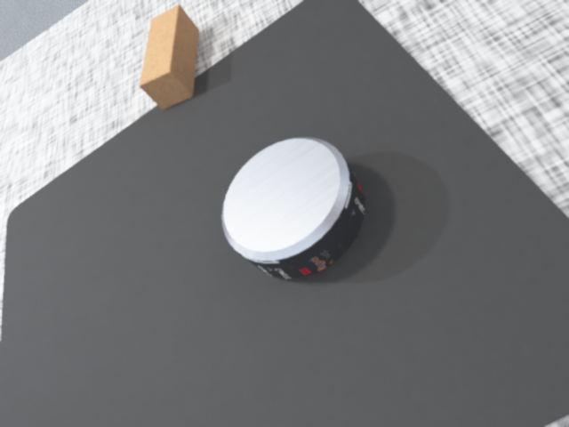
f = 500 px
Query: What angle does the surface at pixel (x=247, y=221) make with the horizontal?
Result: Approx. 0°.
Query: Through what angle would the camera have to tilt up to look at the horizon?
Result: Approx. 49°.
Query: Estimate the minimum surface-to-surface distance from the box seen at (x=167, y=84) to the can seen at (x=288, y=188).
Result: Approx. 149 mm.
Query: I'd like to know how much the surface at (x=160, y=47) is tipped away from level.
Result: Approx. 0°.
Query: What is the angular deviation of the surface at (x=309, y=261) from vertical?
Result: Approx. 0°.
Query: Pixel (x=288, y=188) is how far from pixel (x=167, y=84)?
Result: Approx. 201 mm.
